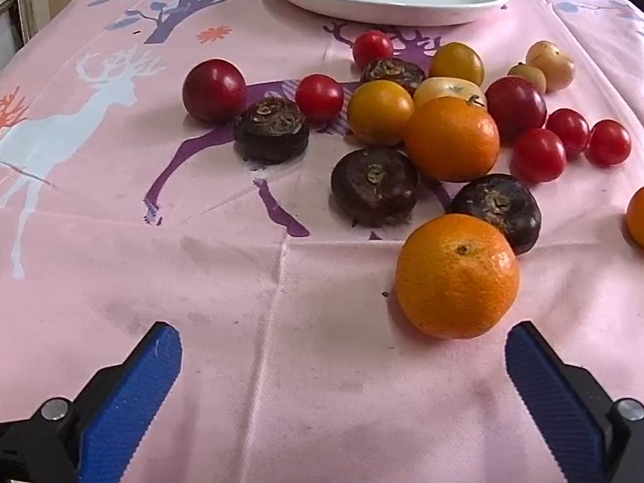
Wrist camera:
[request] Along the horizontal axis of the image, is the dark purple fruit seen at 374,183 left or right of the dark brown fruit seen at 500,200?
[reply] Left.
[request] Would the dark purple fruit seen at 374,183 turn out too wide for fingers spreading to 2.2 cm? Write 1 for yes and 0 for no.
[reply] 1
